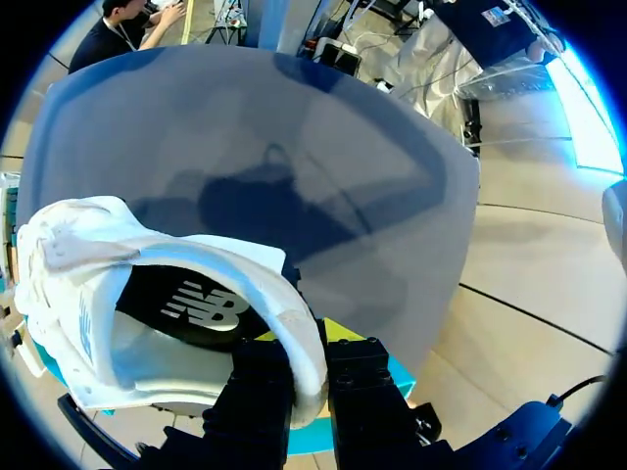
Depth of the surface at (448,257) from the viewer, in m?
roughly 0.506 m

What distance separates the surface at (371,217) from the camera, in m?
roughly 0.414 m

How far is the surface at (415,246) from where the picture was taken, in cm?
roughly 46.1 cm

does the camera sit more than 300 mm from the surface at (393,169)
yes

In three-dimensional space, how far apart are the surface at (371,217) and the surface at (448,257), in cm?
roughly 30.3 cm

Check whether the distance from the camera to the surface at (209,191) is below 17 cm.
no

